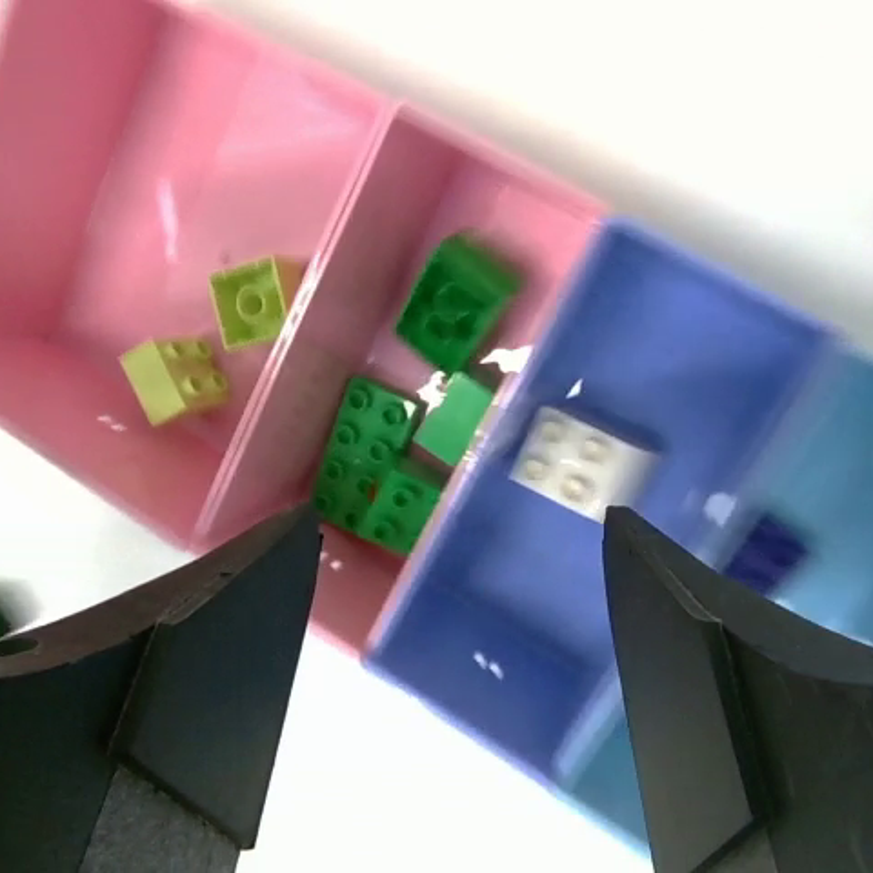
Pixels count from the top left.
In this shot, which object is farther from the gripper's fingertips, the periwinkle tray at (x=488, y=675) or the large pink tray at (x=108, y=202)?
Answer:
large pink tray
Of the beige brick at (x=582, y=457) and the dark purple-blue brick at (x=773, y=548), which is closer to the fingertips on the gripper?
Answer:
beige brick
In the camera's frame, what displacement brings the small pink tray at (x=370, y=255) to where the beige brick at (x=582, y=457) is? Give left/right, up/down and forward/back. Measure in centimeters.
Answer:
right: 7.7 / down: 7.2 / forward: 1.2
